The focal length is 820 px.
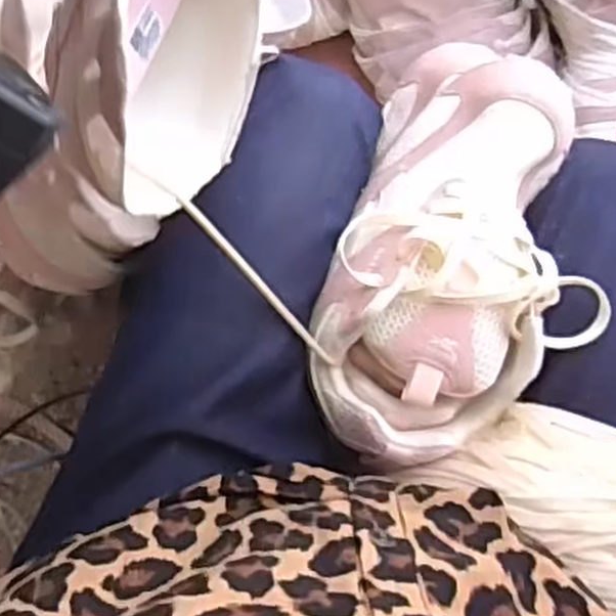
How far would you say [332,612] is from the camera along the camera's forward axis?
316mm

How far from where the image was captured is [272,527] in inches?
14.96

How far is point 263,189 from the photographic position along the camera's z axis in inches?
18.51

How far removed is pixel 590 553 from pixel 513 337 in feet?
0.383

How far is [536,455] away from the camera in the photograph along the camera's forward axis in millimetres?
455

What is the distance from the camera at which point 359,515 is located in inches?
15.43

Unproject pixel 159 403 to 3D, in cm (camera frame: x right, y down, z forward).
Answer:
(-8.3, 5.2, 44.7)

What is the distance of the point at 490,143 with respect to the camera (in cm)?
47.8

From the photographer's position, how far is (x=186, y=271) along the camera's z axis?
1.530ft

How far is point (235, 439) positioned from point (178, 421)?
0.032 m

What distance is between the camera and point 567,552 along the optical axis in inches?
17.19

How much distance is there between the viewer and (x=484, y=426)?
489 millimetres

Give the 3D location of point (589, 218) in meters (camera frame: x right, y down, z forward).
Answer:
(0.168, -0.055, 0.512)

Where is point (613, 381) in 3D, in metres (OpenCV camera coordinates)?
(0.167, 0.040, 0.475)

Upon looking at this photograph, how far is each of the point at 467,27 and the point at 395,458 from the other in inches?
20.03

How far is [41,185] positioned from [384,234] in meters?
0.200

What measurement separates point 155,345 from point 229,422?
2.45 inches

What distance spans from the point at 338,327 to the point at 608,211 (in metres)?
0.185
